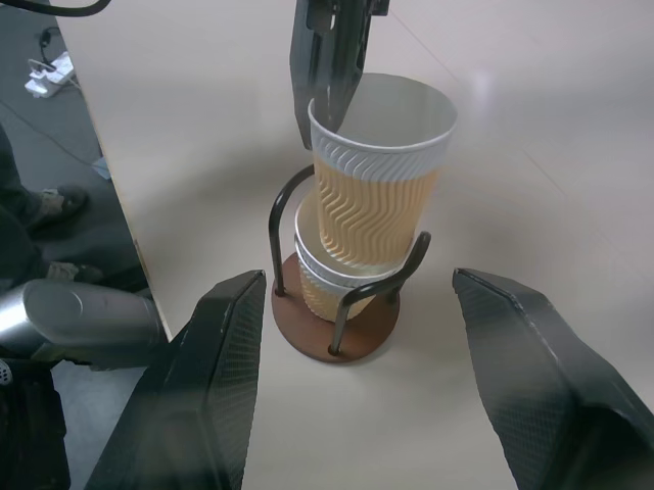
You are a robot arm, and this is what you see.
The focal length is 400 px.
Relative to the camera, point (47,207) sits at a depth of 103.5 cm.
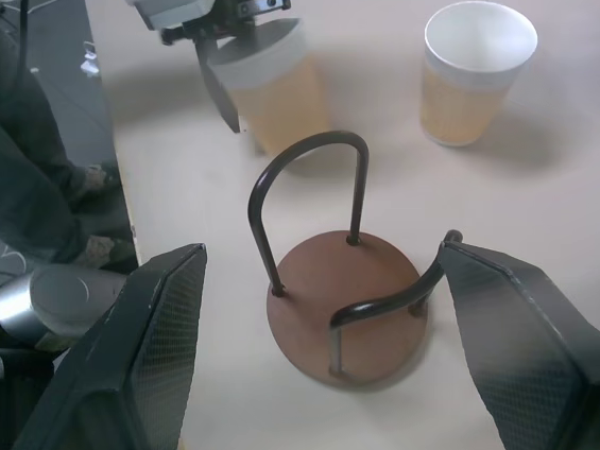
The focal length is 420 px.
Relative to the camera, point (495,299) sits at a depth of 8.0 cm.
